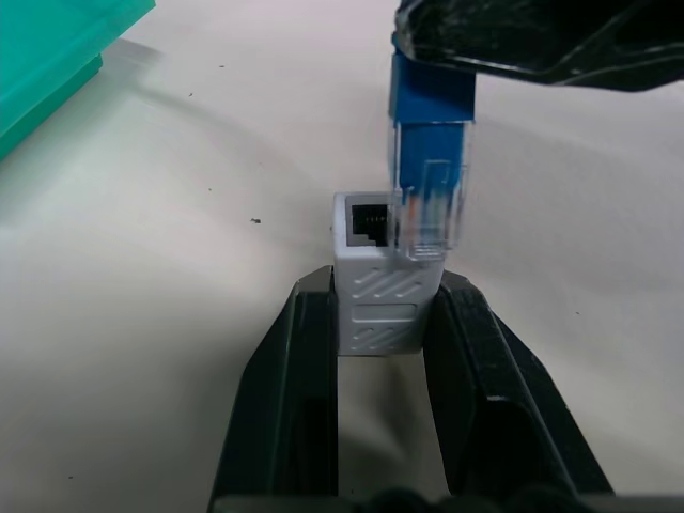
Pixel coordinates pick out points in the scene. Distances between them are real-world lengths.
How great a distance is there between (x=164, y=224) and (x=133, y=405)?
2.10 inches

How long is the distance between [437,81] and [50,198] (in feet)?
0.385

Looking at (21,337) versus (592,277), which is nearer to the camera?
(21,337)

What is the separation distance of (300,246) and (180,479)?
63 mm

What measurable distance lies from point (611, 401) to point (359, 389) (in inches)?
2.26

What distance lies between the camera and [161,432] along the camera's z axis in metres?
0.082

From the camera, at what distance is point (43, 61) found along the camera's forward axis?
0.116 m

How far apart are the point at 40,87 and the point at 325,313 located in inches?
4.17

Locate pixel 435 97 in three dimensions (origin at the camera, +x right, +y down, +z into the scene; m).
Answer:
(0.014, -0.024, 0.063)

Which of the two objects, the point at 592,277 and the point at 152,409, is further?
the point at 592,277

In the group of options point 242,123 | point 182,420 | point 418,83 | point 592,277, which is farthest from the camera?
point 242,123

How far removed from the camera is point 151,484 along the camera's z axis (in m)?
0.076

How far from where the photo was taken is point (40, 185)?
0.416 ft

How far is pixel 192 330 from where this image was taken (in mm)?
98

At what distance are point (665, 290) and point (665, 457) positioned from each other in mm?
52

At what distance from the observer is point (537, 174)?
0.152 meters

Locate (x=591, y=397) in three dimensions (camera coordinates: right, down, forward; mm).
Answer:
(56, 31, 94)

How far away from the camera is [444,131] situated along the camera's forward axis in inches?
2.54

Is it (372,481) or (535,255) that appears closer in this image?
(372,481)

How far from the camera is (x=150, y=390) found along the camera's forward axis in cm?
8.8

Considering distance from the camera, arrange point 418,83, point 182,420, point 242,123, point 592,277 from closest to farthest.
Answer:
point 418,83 → point 182,420 → point 592,277 → point 242,123

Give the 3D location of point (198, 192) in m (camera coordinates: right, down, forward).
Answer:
(-0.045, -0.020, 0.131)

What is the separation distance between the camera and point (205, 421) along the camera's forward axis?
0.275 ft
